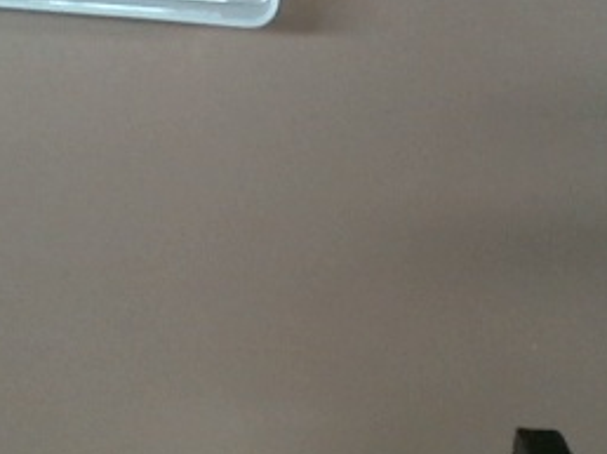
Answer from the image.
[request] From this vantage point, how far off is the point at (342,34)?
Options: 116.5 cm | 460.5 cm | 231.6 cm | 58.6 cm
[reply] 58.6 cm
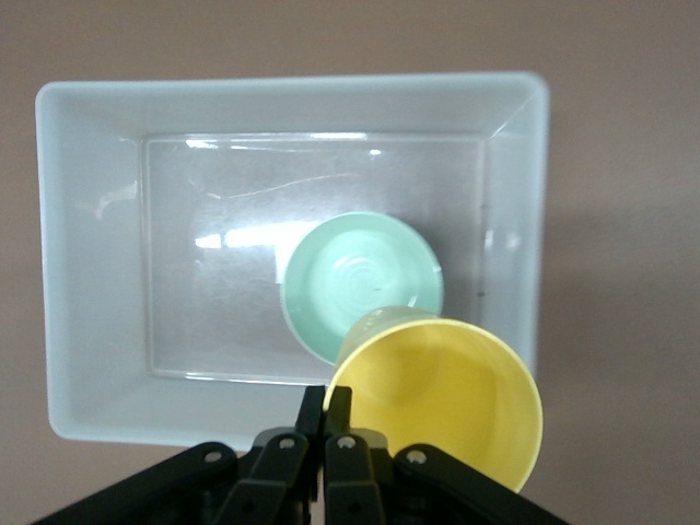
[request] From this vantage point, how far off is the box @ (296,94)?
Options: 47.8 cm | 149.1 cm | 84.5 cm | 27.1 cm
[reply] 27.1 cm
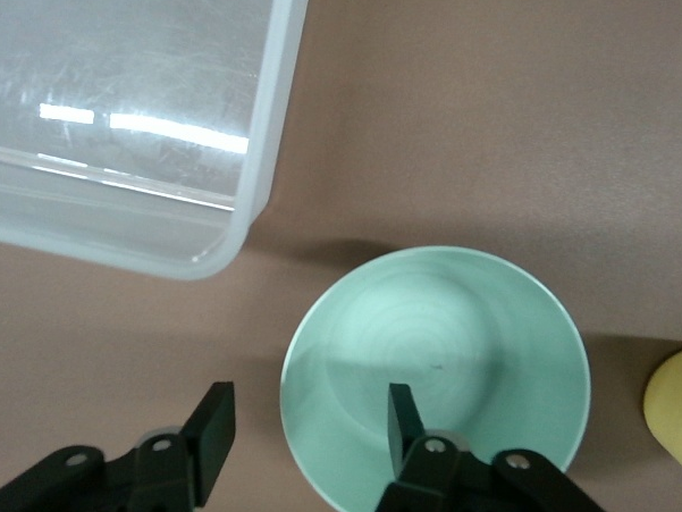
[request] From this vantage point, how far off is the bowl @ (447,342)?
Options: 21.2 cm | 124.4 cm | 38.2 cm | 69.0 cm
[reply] 21.2 cm
